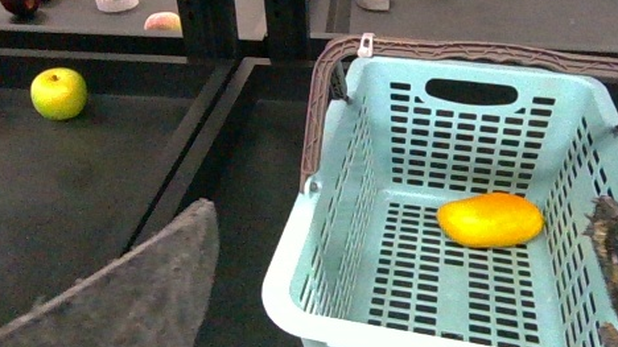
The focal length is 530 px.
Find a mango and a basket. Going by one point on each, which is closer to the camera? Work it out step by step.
Mango: pixel (491, 219), depth ~ 60.2 cm
Basket: pixel (288, 286), depth ~ 35.7 cm
Compare the depths: 35.7 < 60.2
Closer to the camera: basket
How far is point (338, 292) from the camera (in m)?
0.491
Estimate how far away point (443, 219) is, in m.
0.623
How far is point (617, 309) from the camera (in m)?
0.092
